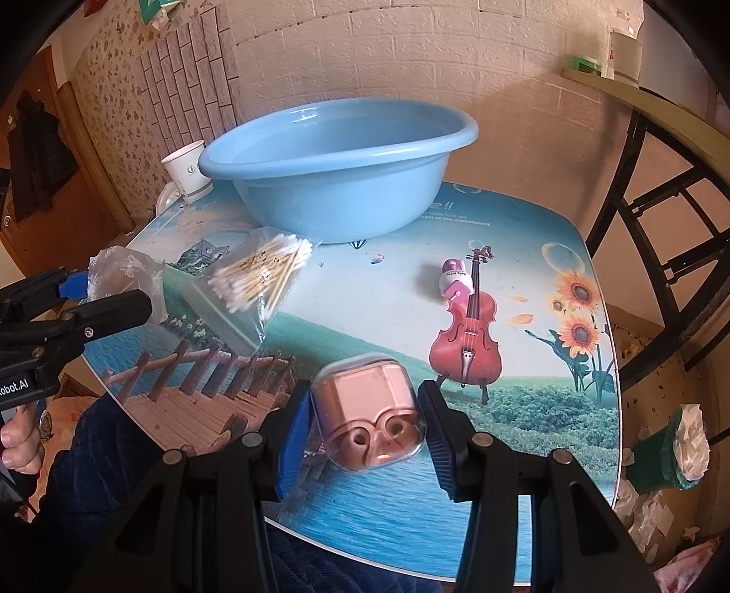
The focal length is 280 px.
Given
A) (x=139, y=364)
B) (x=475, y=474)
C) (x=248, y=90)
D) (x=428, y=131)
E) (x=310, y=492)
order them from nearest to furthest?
(x=475, y=474) < (x=310, y=492) < (x=139, y=364) < (x=428, y=131) < (x=248, y=90)

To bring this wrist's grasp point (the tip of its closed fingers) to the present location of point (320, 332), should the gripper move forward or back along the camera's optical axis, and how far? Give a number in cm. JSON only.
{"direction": "forward", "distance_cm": 5.1}

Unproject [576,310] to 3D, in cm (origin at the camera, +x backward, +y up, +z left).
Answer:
(-17.6, 0.2, -16.7)

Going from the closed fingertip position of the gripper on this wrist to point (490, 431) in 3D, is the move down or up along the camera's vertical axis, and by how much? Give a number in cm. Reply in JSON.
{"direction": "down", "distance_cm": 2.8}

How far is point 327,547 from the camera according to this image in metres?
0.100

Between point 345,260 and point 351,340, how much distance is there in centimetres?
7.6

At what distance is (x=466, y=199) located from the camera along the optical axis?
276 millimetres

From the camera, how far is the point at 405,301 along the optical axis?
0.627 feet

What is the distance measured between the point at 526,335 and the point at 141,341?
12.03 inches

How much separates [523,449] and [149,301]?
21.6 centimetres

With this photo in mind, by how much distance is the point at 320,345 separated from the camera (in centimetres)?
17.4

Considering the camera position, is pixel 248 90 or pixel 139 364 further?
pixel 248 90

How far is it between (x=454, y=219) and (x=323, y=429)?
22.8 centimetres

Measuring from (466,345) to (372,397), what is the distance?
0.091 metres

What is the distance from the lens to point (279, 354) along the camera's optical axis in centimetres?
17.2

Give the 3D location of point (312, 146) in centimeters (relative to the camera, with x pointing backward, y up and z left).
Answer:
(-30.8, 21.4, 6.9)

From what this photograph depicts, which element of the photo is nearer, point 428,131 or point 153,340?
point 153,340

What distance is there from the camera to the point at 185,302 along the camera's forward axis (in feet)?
0.683

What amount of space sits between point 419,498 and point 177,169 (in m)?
0.458

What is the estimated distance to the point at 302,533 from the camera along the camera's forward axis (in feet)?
0.343

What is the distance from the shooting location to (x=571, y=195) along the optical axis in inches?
21.10

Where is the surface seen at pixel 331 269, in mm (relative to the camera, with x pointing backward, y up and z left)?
(-216, 34, 26)

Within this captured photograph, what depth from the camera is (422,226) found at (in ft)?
0.807

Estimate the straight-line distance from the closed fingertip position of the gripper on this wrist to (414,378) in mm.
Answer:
38

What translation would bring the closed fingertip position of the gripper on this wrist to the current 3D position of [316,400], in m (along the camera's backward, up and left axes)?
(0.023, 0.002, 0.020)

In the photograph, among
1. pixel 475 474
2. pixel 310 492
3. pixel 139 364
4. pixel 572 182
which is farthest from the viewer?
pixel 572 182
